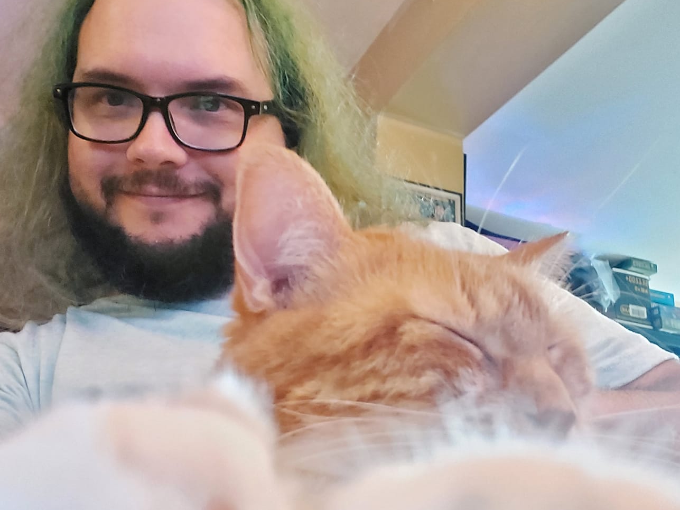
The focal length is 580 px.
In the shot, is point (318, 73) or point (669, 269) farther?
point (318, 73)

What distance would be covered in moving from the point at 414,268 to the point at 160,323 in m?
0.24

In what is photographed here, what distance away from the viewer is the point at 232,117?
19.5 inches

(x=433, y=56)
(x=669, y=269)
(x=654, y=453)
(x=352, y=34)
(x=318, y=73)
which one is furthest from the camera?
(x=352, y=34)

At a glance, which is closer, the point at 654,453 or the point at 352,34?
the point at 654,453

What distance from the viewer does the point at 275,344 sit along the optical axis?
35 centimetres

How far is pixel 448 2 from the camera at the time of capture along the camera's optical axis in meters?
1.12

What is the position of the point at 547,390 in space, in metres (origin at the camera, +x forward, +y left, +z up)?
(0.29, -0.10, -0.07)

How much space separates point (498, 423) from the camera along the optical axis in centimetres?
24

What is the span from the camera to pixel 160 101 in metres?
0.48

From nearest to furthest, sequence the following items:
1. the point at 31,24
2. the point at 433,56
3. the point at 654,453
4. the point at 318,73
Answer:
the point at 654,453 < the point at 318,73 < the point at 31,24 < the point at 433,56

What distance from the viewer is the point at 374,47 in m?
1.06

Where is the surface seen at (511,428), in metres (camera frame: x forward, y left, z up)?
(0.23, -0.07, -0.07)

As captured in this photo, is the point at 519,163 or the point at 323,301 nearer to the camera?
the point at 323,301

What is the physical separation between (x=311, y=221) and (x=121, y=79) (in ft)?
0.76

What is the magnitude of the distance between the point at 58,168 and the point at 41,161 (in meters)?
0.02

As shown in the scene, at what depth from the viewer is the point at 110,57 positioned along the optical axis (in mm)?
512

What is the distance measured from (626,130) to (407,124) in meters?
0.29

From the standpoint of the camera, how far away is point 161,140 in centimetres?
47

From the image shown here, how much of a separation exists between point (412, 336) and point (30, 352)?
36 cm

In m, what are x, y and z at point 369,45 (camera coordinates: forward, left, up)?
(1.10, -0.06, 0.40)

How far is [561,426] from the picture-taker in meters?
0.25

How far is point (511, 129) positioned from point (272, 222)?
0.40m
